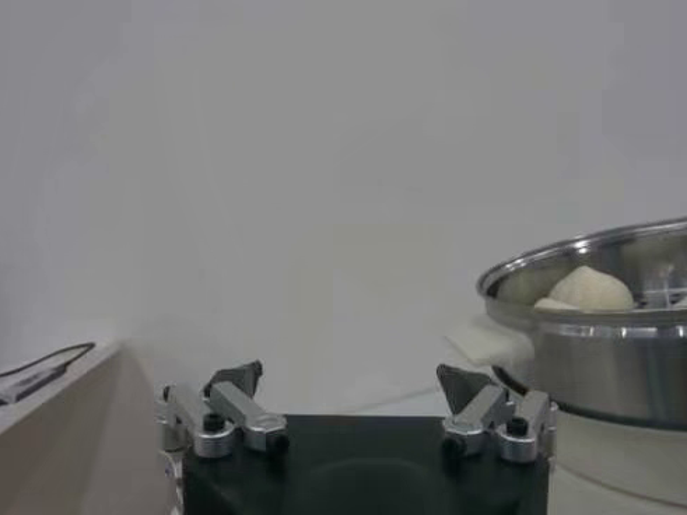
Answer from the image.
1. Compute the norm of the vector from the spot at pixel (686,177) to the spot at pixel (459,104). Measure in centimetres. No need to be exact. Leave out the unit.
36
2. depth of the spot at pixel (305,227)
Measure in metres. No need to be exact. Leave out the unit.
0.70
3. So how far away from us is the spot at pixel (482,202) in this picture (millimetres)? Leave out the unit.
702
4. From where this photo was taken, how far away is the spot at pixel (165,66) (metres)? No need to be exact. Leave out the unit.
0.68
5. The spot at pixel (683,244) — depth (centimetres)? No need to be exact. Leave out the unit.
46
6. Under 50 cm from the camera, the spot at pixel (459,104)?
no
